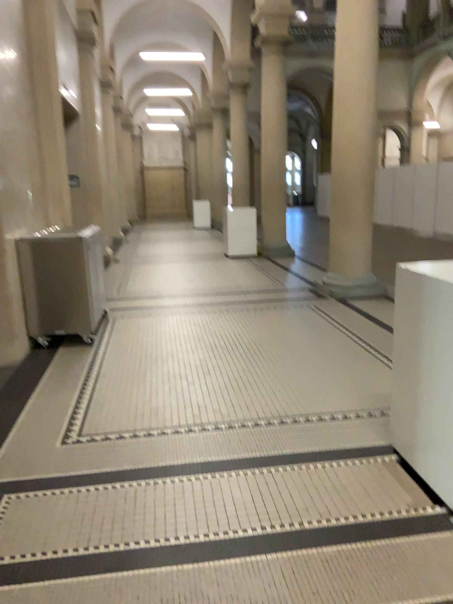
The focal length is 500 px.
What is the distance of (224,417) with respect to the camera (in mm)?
3092

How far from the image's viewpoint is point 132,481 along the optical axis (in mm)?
2451

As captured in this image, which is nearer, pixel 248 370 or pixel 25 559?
pixel 25 559

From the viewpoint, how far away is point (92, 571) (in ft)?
6.17

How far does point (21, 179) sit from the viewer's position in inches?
174

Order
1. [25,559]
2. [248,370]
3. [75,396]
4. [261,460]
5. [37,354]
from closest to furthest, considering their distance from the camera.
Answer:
[25,559], [261,460], [75,396], [248,370], [37,354]

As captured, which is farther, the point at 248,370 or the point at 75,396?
the point at 248,370

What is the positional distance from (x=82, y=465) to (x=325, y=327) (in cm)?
293

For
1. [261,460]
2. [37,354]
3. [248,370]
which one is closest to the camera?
[261,460]

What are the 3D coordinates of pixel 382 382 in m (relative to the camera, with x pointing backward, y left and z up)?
(-3.59, -1.10, -0.58)

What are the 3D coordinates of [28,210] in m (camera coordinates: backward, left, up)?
(-4.57, 1.80, 0.82)

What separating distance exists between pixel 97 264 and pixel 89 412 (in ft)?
5.97

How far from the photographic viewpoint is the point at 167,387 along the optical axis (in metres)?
3.60

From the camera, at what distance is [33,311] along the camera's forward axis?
4430 millimetres

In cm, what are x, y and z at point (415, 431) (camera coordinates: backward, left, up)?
(-239, -89, -62)

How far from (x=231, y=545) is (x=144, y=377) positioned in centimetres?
194

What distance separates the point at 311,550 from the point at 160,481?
0.82 m

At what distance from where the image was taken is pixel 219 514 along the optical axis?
219 centimetres

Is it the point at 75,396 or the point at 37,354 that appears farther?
the point at 37,354

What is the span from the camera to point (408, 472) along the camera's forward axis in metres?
2.47

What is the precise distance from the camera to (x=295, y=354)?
422 centimetres

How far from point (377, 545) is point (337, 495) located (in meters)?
0.33

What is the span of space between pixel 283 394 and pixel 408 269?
1400 millimetres
